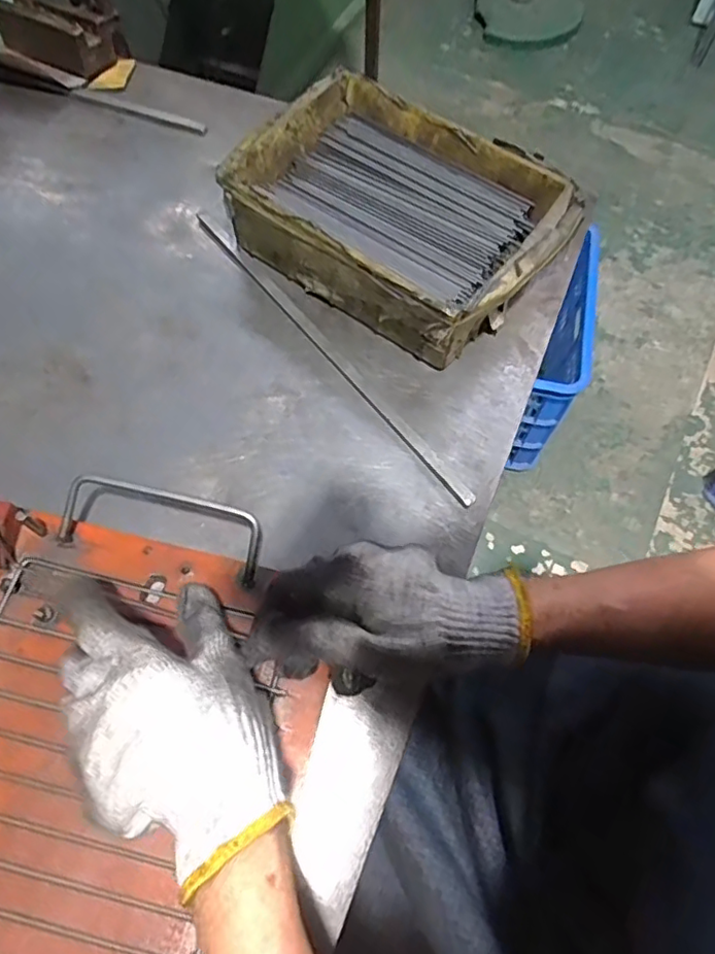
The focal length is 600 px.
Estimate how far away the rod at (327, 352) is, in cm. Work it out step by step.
Endpoints: (199, 213), (471, 504)
Physical span: about 32.7 cm
Span in pixels = sqrt((471 - 199)^2 + (504 - 213)^2) = 398 px
Distance from the camera = focal length * physical span / span in pixels = 600 * 32.7 / 398 = 49.3 cm
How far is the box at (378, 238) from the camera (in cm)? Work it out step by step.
Endpoints: (258, 128), (524, 290)
Physical span: about 26.3 cm
Span in pixels = sqrt((524 - 258)^2 + (290 - 128)^2) = 311 px
Distance from the camera = focal length * physical span / span in pixels = 600 * 26.3 / 311 = 50.7 cm
